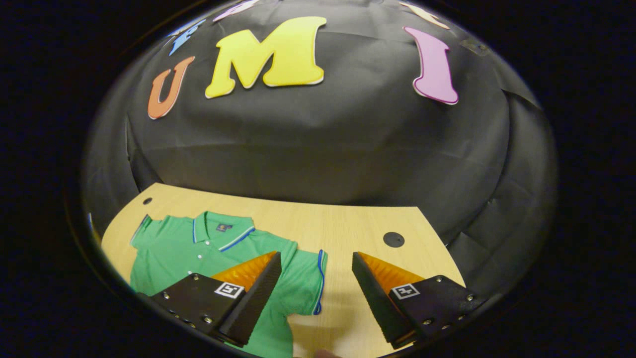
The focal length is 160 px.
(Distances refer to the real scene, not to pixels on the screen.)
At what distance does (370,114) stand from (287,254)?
0.39 m

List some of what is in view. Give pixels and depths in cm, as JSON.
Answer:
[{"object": "pale wood-grain desk", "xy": [318, 223], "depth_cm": 37.9}, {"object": "green polo shirt", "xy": [198, 251], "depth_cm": 24.2}]

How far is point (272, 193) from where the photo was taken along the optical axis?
469 millimetres

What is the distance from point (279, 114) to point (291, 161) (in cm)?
14.0

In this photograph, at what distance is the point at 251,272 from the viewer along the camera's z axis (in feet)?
0.32

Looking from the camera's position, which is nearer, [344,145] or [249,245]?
[249,245]

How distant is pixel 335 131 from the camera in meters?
0.35

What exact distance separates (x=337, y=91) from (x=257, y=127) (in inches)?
8.62

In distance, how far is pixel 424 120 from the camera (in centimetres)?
30.6

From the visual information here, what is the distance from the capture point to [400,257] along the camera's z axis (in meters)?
0.27

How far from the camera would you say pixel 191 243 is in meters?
0.25

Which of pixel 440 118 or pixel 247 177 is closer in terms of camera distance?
pixel 440 118

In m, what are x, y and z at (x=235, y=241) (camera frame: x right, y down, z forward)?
(-0.181, 0.145, 0.294)

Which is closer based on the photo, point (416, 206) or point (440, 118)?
point (440, 118)

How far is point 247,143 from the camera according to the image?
1.272 feet

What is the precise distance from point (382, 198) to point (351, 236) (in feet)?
0.60

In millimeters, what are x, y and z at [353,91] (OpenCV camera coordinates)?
(79, -235, 300)

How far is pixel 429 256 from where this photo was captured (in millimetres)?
254
